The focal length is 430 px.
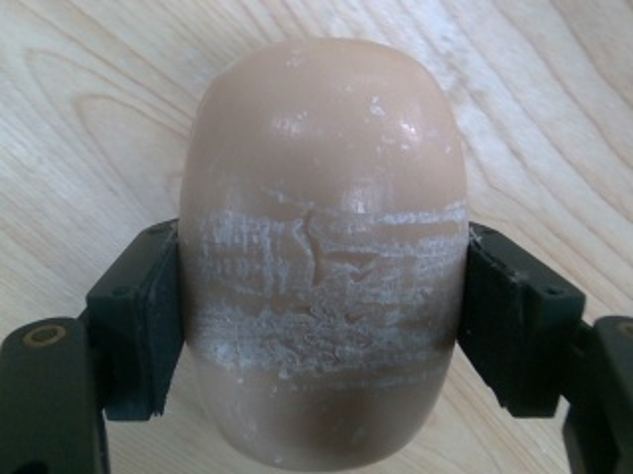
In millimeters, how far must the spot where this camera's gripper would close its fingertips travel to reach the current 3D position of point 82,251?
73

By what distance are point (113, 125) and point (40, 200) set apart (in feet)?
0.104

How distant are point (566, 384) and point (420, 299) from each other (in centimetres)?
2.8

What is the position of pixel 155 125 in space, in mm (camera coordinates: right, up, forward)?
(-43, 30, 113)

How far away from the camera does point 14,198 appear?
0.383 ft

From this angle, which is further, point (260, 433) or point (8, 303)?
point (8, 303)

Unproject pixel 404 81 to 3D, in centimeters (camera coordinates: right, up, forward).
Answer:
(1.4, 2.5, 7.0)

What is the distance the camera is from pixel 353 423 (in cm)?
7.4

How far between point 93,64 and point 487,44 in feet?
0.332

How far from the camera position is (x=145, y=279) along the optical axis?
0.219ft

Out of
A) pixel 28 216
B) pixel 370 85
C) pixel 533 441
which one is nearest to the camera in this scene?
pixel 370 85

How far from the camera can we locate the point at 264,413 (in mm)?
73

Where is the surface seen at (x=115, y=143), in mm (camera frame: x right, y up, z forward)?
(-55, 26, 114)

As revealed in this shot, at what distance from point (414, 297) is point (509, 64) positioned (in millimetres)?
79

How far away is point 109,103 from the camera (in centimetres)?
11.0

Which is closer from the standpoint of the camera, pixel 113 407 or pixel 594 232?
pixel 113 407

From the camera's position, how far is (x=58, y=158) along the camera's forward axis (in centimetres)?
11.4

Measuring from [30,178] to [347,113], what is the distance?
0.323 ft

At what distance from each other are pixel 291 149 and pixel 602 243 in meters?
0.118

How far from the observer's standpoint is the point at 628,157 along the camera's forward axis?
12.7 cm

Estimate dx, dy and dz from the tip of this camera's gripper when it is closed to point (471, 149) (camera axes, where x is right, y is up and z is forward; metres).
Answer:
(0.041, 0.031, 0.010)

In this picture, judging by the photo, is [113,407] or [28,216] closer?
[113,407]

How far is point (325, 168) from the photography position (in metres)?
0.064

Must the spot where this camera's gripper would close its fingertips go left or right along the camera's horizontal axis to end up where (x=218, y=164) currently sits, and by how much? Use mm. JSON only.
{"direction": "left", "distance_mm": 18}

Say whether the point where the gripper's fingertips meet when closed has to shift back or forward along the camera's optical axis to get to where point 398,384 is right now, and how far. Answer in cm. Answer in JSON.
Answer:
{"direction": "back", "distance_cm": 3.8}

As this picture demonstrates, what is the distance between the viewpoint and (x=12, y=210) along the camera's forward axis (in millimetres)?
118

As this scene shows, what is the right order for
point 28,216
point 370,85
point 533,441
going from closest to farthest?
point 370,85 → point 28,216 → point 533,441
